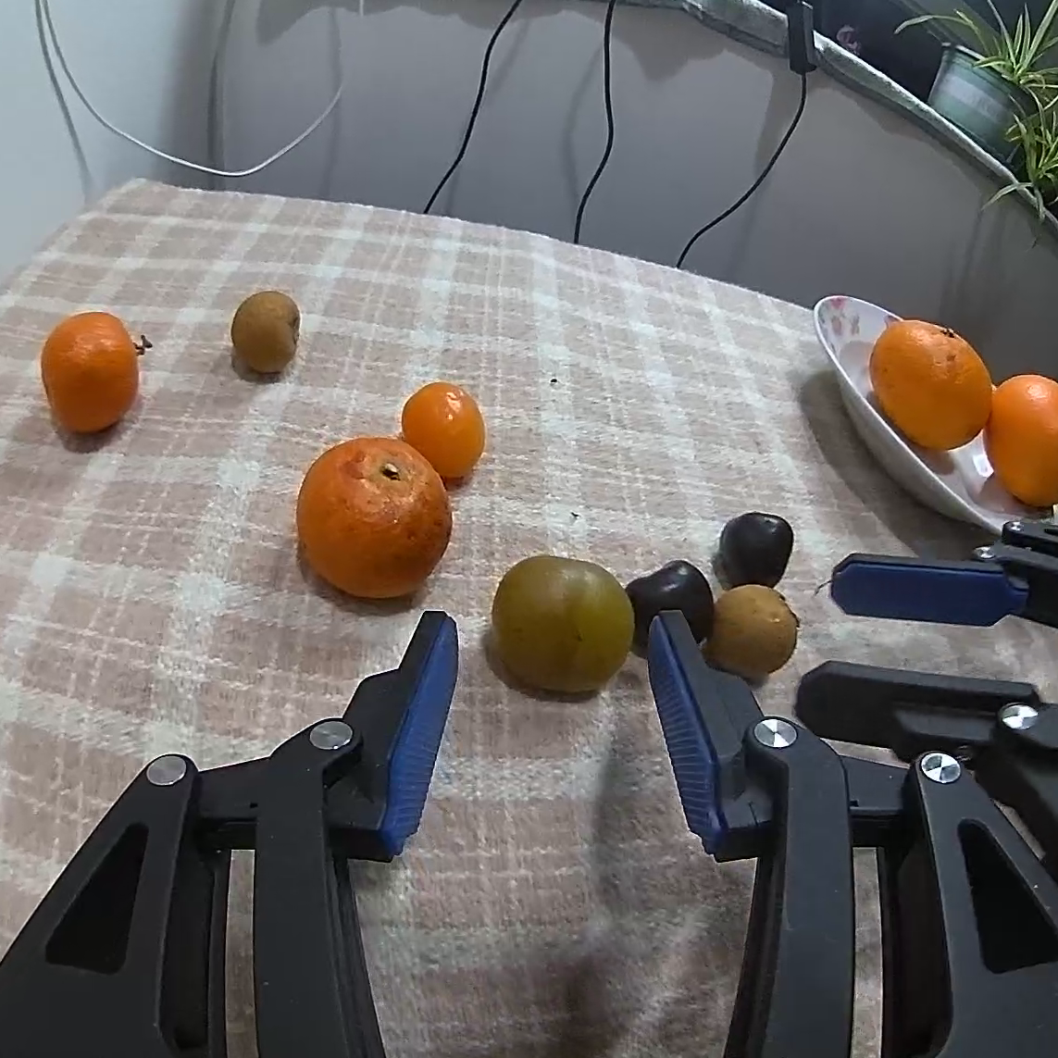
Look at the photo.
Suppose the brown fruit at 267,330 is moved to where the greenish-yellow fruit at 562,623 now sits. Which way does it go in the image, right or left?

Right.

As the camera sees it, on which side, left or right, is the small orange at 442,429 free to be touched without a sideways swipe also catching the brown fruit at 267,330?

Right.

